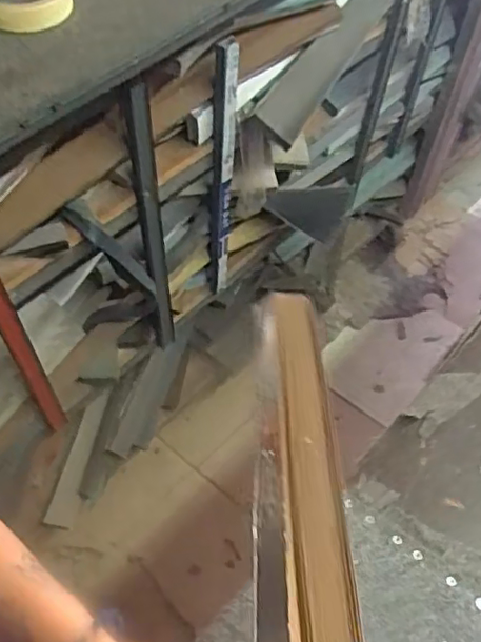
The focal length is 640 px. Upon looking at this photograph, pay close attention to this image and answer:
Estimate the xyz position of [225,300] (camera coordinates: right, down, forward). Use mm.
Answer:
(-36, -42, 1508)

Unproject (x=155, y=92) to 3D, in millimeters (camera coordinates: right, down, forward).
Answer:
(-108, -282, 839)

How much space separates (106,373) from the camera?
1.087 meters

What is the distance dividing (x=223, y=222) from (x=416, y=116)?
71.5 cm

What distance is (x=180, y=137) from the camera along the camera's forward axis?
938mm

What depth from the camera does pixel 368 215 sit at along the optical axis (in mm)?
1789

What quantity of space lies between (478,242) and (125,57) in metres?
1.575

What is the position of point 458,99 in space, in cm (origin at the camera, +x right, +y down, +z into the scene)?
(52.1, -52.3, 163.4)

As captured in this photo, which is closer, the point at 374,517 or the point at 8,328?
the point at 374,517

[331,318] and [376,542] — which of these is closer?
[376,542]

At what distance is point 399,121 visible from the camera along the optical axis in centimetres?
146.0

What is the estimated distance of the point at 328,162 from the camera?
1.321m

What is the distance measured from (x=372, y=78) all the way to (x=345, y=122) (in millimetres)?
89

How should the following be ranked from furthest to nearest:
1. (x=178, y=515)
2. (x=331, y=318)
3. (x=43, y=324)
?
1. (x=331, y=318)
2. (x=178, y=515)
3. (x=43, y=324)

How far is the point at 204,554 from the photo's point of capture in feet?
4.535

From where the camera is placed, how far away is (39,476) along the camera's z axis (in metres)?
1.225

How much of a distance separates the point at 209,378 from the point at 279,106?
0.662 metres

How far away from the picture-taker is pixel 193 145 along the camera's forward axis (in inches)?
37.49

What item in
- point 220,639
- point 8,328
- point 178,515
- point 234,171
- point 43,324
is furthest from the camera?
point 178,515

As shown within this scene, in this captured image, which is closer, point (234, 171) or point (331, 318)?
point (234, 171)

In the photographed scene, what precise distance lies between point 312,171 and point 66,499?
81.6 cm

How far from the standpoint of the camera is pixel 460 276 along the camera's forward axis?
1.912 m

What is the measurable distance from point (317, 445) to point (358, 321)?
152.4cm
